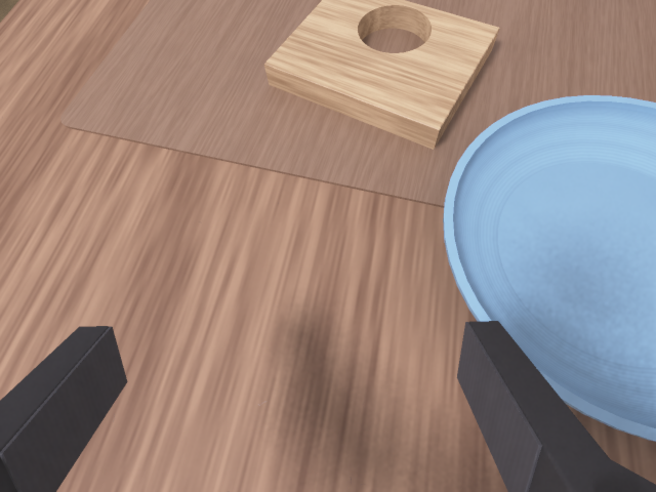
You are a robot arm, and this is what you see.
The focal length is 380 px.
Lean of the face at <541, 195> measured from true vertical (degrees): 90°
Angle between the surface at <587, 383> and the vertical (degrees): 65°
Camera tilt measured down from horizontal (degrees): 64°
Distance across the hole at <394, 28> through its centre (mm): 51 mm
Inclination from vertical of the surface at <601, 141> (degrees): 68°
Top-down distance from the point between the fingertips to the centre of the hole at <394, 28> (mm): 237 mm
